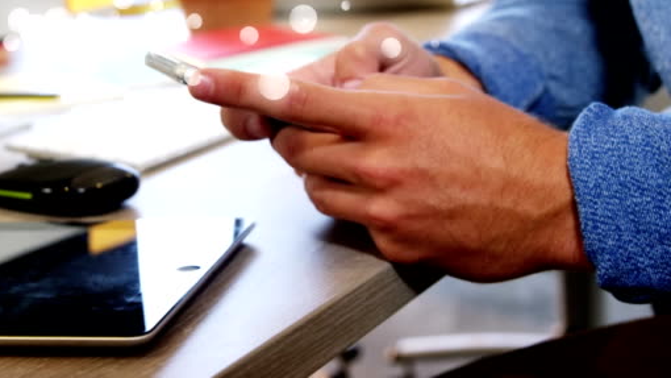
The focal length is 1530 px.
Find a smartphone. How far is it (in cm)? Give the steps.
Location: (173, 67)
Opposite edges: (145, 55), (196, 77)
Apparent size = sqrt((196 - 145)**2 + (77 - 55)**2) = 56 px
Actual size ~ 3.3 cm
Depth = focal length * actual size / apparent size = 1530 * 3.3 / 56 = 90.2 cm
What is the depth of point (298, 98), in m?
0.891
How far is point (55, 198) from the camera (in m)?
0.956
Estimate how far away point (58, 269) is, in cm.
86.8
